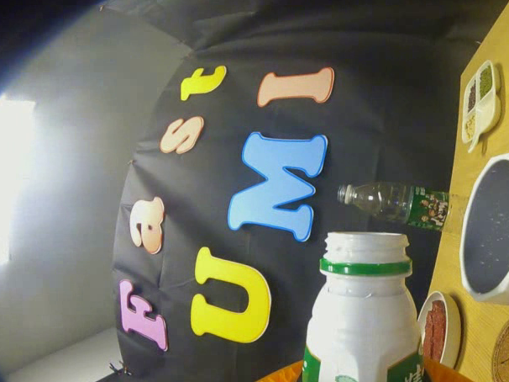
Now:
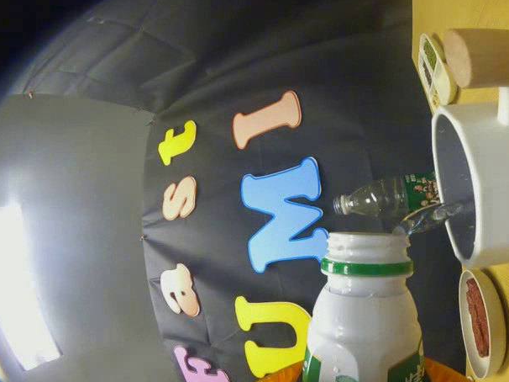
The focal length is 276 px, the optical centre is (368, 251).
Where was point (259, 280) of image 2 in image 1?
[229, 237]
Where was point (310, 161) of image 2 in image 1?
[321, 140]
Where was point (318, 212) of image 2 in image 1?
[311, 189]
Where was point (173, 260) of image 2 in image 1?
[152, 192]
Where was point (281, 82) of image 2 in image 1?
[324, 56]
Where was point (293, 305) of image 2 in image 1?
[254, 270]
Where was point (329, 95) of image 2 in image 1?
[364, 83]
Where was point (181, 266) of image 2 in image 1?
[157, 200]
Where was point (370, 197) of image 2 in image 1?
[375, 195]
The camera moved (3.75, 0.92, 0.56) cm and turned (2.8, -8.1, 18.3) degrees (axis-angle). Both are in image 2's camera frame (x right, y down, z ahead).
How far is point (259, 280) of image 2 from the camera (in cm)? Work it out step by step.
Match in image 1: (229, 237)
Lens distortion: too large to triangulate
Depth: about 78.0 cm
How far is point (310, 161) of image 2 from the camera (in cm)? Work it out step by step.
Match in image 1: (321, 140)
Lens distortion: too large to triangulate
Depth: about 73.2 cm
